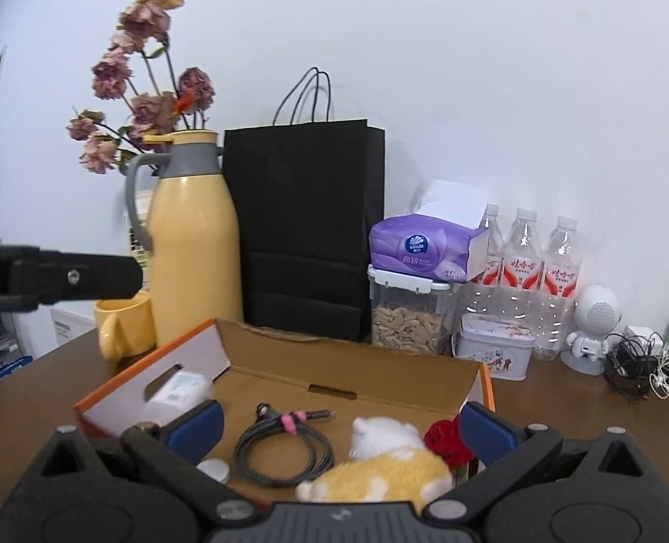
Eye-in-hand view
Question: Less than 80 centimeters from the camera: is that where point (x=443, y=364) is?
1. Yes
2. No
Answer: 1

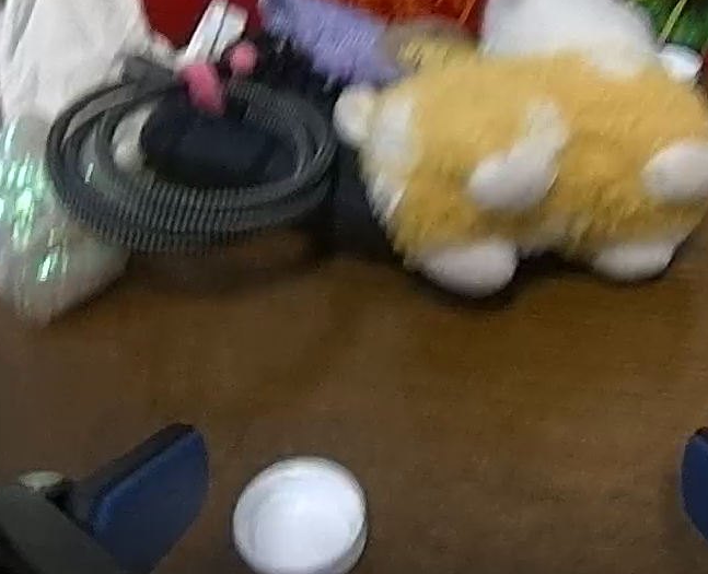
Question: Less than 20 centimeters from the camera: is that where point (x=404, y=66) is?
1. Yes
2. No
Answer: 2

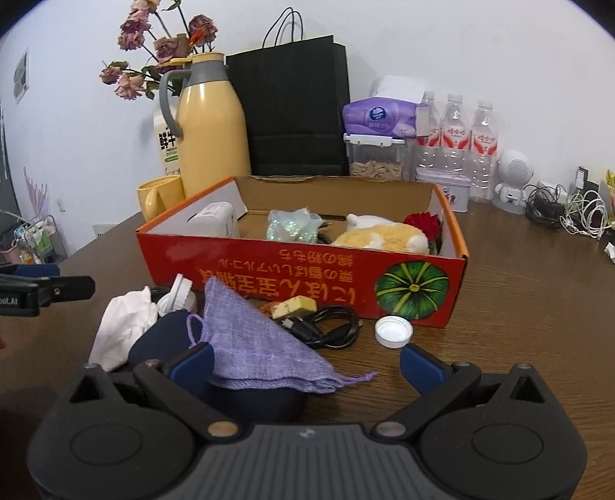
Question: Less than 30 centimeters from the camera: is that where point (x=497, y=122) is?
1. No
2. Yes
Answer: 1

